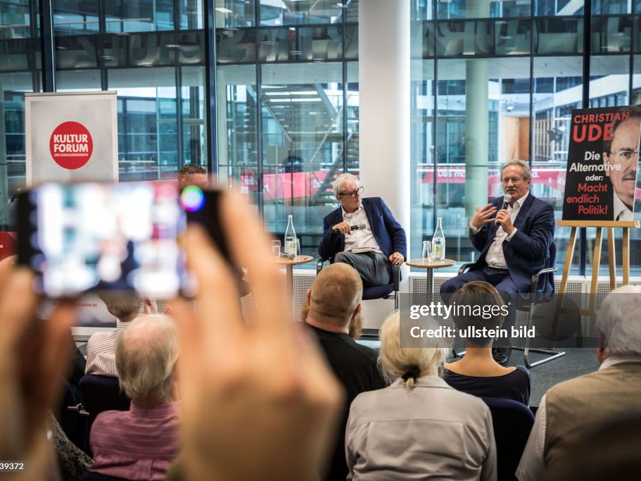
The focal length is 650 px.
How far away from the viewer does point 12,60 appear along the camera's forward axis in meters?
10.1

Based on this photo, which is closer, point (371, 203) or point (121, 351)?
point (121, 351)

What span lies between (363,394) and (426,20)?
8170 millimetres

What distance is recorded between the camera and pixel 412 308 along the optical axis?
4004 mm

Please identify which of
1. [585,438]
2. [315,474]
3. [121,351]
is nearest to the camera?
[315,474]

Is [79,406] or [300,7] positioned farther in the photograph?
[300,7]

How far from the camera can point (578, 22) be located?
8820 mm

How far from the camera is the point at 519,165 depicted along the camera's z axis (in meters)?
4.74

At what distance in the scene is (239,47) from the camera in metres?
10.1

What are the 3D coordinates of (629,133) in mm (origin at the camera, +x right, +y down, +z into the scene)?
(2231, -772, 4665)

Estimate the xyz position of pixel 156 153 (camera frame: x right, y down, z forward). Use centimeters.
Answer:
(-271, -144, 1077)

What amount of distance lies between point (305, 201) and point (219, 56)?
2663 millimetres

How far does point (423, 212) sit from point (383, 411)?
7598 millimetres

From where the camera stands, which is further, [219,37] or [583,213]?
[219,37]

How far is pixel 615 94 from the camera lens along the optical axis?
8.80m

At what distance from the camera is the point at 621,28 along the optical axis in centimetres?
894

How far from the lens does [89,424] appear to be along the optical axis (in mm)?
2457

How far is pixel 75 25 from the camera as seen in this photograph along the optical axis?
10.4m

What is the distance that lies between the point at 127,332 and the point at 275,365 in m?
1.47

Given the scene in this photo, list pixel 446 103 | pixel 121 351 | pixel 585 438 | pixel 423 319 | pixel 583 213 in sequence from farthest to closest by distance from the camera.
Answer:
pixel 446 103 > pixel 583 213 > pixel 423 319 > pixel 121 351 > pixel 585 438

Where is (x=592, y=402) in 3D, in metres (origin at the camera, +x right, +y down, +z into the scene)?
(0.69, 0.41, 1.64)

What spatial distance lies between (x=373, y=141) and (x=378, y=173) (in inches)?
11.0

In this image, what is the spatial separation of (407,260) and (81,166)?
9.17 ft
